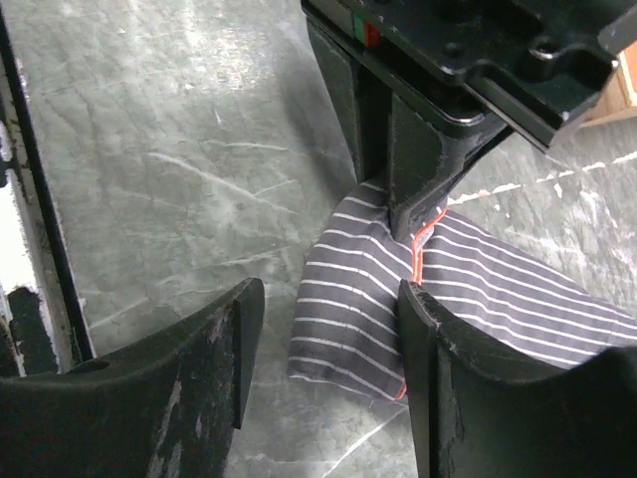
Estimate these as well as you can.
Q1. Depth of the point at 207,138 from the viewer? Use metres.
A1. 0.155 m.

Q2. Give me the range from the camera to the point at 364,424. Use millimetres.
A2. The depth is 171 mm.

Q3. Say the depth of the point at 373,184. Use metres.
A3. That's 0.153 m.

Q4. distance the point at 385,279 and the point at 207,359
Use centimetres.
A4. Close to 8.8 cm.

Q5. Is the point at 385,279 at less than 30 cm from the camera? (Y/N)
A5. Y

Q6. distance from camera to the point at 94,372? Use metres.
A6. Somewhere near 0.076 m.

